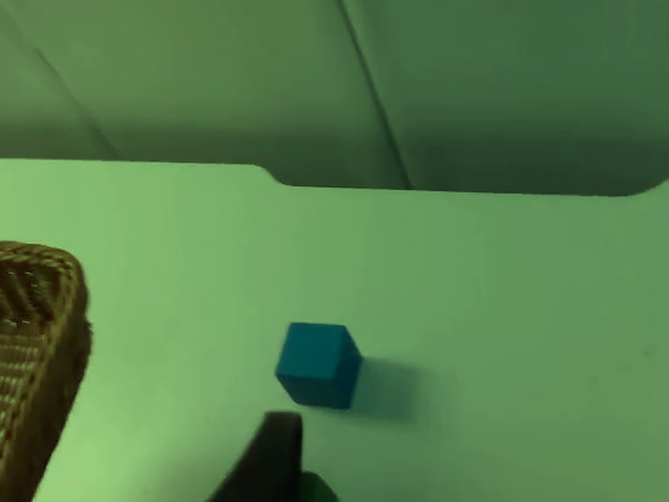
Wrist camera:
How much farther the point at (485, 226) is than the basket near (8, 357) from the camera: 16 cm.
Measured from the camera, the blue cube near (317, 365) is 57 cm away.
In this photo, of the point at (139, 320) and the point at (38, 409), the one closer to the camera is the point at (38, 409).
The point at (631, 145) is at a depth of 69 cm.
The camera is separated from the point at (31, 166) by 96 cm.
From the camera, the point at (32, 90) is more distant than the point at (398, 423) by 36 cm.
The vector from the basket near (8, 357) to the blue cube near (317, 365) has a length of 22 cm.
